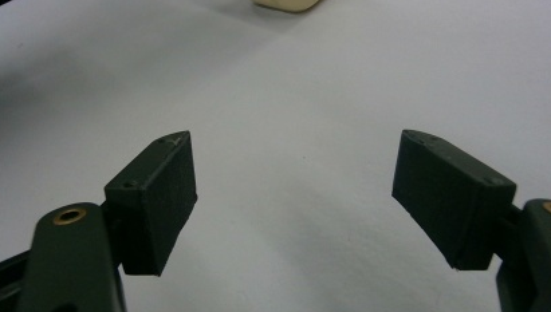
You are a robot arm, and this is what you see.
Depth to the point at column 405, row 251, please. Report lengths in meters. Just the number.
0.145
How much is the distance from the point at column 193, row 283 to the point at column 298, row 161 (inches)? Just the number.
3.7
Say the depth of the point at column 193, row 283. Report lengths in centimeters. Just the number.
15.5
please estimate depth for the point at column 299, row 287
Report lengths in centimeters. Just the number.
14.4
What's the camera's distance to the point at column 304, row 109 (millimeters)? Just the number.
213
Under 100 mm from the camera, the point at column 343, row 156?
No
